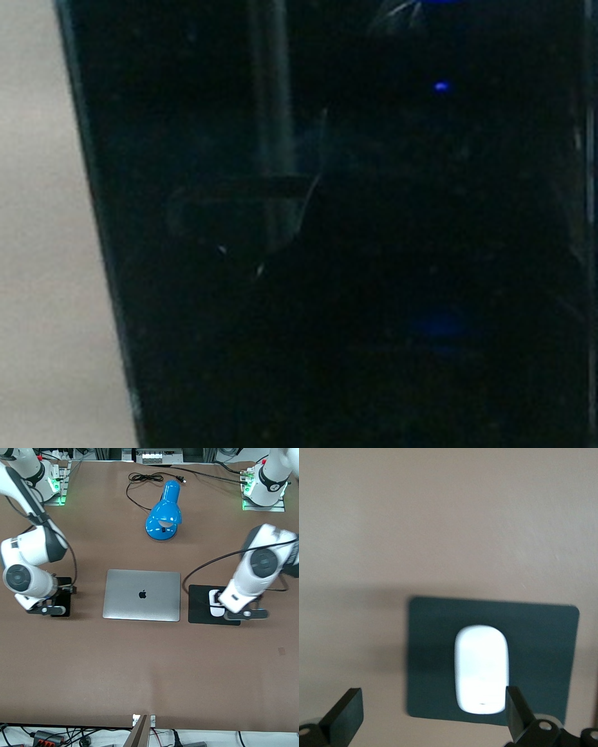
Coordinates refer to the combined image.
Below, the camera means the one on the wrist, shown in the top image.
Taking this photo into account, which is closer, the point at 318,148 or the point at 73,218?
the point at 318,148

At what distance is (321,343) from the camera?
12.4 centimetres

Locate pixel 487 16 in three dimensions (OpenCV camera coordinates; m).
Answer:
(0.023, -0.025, 0.104)

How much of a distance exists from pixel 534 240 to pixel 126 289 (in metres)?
0.059

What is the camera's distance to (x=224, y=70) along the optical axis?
115mm

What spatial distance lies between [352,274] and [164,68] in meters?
0.037

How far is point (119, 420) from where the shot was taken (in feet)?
0.698

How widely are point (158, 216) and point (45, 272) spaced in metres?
0.083

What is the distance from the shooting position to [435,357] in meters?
0.121

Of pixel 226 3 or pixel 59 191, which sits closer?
pixel 226 3

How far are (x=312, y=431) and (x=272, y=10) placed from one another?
0.199 ft

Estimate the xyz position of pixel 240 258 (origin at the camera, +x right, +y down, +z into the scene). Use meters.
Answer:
(-0.008, 0.005, 0.124)

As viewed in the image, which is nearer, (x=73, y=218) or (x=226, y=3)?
(x=226, y=3)

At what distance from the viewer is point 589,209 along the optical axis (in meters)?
0.109

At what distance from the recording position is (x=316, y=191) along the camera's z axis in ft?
0.385

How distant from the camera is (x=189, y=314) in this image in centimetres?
12.9

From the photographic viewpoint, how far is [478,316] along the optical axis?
0.117 metres

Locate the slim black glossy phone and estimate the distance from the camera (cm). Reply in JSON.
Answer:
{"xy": [347, 233], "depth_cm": 11.8}
